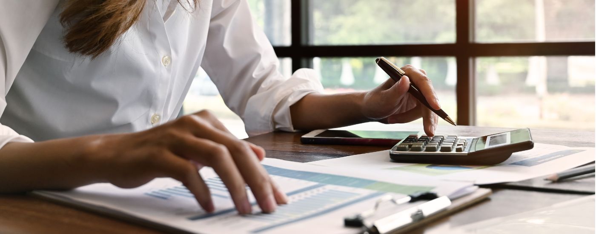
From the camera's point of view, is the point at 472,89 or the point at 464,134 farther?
the point at 472,89

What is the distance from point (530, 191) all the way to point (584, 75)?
201 centimetres

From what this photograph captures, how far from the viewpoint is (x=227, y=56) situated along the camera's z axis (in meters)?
1.31

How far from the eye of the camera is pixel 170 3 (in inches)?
41.1

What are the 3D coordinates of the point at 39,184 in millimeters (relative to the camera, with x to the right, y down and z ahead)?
(-258, 68, 566)

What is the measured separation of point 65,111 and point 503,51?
6.48 ft

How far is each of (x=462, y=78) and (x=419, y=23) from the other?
0.33 meters

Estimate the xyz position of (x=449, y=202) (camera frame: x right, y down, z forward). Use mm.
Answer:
(130, 73, 488)

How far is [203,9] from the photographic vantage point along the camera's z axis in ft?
3.89

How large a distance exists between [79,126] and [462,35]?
6.28 feet

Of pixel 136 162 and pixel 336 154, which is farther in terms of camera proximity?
pixel 336 154

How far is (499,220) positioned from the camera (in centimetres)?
47

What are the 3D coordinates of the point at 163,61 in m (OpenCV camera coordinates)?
(-0.25, -0.10, 1.04)

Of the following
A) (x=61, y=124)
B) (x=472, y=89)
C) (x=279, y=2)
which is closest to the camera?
(x=61, y=124)

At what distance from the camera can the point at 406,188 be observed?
0.54 m

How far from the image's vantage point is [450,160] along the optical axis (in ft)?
2.28

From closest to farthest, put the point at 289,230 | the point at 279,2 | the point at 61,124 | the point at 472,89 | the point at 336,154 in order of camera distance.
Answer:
the point at 289,230 → the point at 336,154 → the point at 61,124 → the point at 472,89 → the point at 279,2

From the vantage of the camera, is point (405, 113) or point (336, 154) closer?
point (336, 154)

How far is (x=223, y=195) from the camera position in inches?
20.7

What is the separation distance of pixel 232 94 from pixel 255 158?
0.86 m

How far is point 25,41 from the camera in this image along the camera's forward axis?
777 mm

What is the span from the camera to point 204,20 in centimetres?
119

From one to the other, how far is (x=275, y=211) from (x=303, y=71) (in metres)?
0.80
